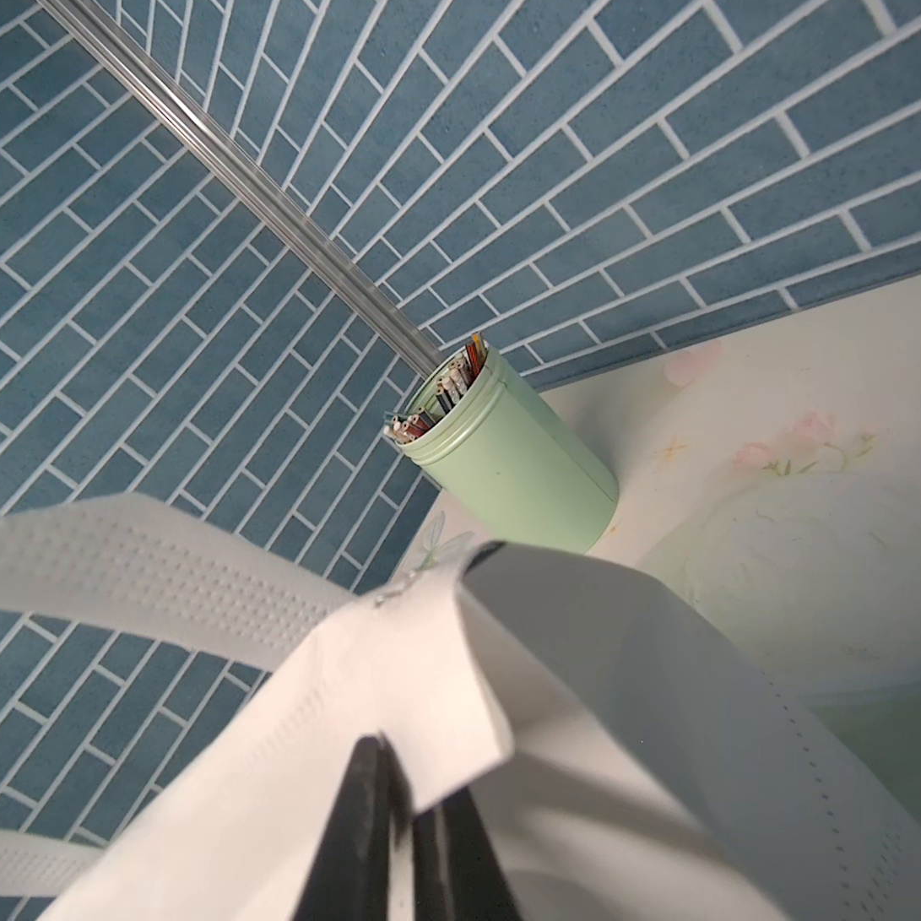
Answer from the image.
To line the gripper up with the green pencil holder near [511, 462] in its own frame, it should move 0.09 m right and 0.12 m down.
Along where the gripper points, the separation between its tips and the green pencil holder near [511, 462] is 0.32 m.
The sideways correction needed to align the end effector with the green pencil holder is 0.09 m right.
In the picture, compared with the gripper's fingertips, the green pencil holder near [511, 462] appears higher.
